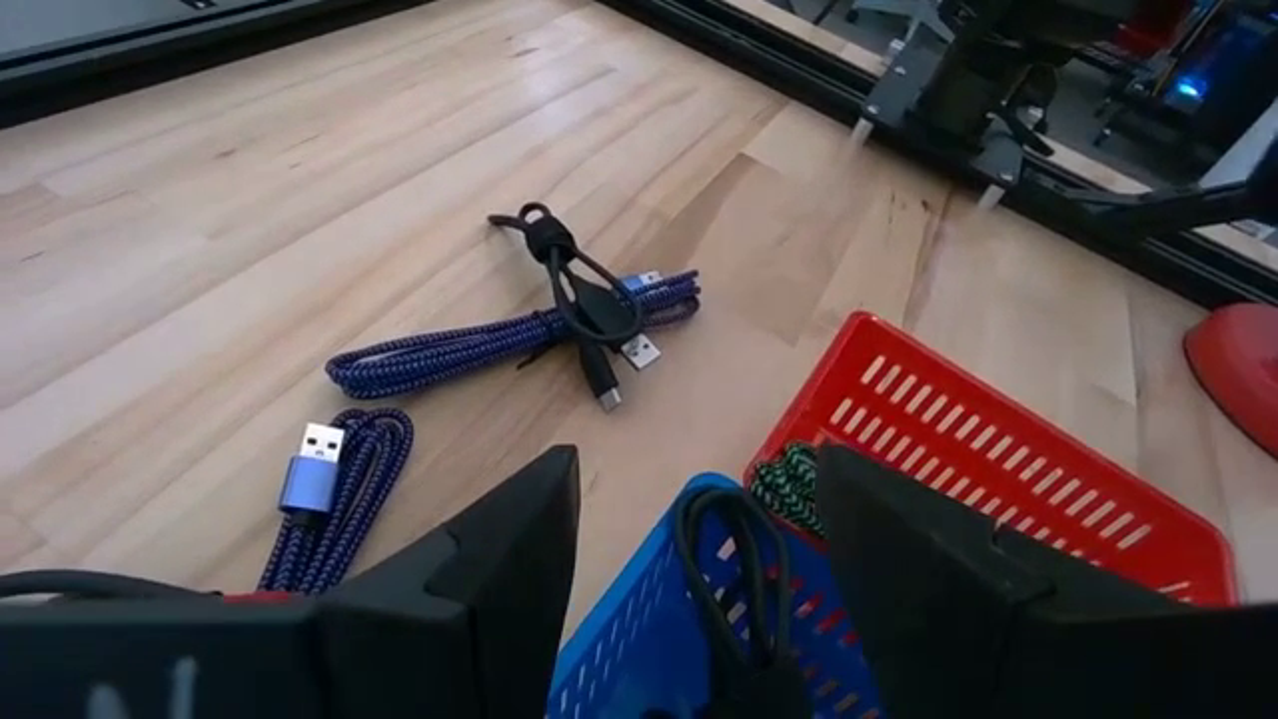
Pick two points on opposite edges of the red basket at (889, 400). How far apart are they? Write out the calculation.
True size ≈ 14.3 cm
Edge pixels: (805, 384), (1186, 509)
Apparent size = √((1186 - 805)² + (509 - 384)²) = 401 px
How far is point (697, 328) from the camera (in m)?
0.313
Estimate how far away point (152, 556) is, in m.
0.188
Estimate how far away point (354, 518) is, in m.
0.202
